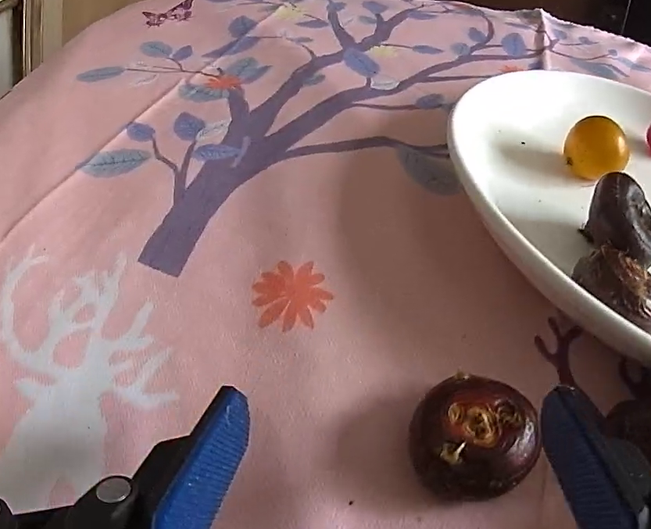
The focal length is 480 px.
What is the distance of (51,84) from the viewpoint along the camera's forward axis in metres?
0.323

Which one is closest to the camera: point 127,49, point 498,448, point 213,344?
point 498,448

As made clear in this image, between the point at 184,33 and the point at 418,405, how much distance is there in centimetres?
39.8

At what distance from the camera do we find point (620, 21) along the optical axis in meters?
0.840

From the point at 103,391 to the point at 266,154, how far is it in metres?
0.151

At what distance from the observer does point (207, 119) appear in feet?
0.926

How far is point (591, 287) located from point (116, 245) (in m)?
0.199

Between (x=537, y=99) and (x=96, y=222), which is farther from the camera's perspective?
(x=537, y=99)

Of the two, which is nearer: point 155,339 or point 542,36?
point 155,339

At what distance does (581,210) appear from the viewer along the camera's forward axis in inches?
8.61

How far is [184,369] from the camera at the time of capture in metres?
0.165

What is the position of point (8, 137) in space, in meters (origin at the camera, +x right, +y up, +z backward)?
(-0.221, 0.086, -0.270)

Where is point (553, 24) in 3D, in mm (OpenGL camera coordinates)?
(247, 274, -447)

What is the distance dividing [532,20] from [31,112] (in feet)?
1.575

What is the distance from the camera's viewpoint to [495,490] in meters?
0.120

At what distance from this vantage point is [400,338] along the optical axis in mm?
173

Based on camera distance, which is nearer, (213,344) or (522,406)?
(522,406)

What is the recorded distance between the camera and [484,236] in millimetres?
210

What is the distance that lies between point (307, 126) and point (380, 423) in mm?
182

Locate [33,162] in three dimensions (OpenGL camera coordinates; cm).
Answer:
(-17.9, 6.1, -24.9)

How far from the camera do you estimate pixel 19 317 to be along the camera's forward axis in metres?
0.174

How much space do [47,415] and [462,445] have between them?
0.467 feet

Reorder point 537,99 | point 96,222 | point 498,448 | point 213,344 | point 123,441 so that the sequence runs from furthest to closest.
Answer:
1. point 537,99
2. point 96,222
3. point 213,344
4. point 123,441
5. point 498,448
